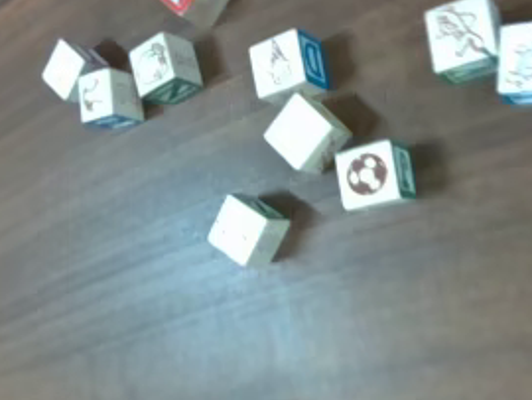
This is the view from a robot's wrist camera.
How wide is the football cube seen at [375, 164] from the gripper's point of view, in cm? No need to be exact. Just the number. 4
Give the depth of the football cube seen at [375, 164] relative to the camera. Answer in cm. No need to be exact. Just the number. 32
